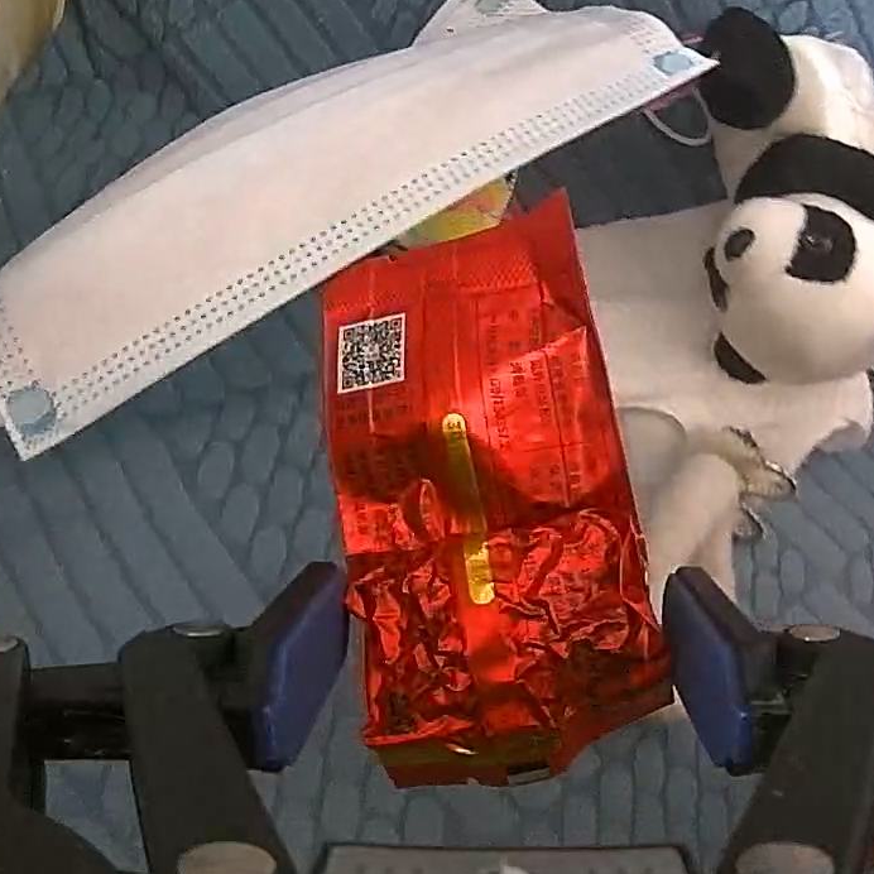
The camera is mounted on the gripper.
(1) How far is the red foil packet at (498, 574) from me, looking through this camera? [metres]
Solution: 0.15 metres
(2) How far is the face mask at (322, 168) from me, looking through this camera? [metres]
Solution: 0.20 metres
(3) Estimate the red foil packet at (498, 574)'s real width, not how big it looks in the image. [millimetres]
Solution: 48 millimetres
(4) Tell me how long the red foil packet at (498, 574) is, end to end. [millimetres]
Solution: 95 millimetres
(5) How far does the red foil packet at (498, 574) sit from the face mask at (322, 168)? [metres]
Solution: 0.10 metres
